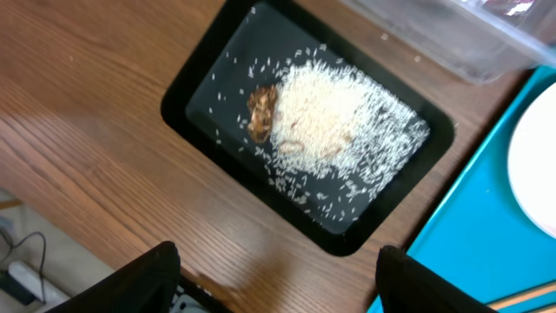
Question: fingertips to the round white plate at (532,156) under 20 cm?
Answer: No

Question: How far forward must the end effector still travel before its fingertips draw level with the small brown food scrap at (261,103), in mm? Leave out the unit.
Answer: 229

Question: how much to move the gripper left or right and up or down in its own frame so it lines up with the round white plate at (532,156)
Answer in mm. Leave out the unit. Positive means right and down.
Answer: (263, 54)

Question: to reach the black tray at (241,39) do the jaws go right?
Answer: No

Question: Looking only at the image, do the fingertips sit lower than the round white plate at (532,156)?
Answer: Yes

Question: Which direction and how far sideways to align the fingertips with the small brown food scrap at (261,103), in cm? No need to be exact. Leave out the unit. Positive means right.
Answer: -2

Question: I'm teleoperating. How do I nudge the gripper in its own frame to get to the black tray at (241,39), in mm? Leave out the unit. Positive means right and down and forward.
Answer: (-43, -51, 283)

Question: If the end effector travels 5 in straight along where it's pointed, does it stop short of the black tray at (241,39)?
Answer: Yes

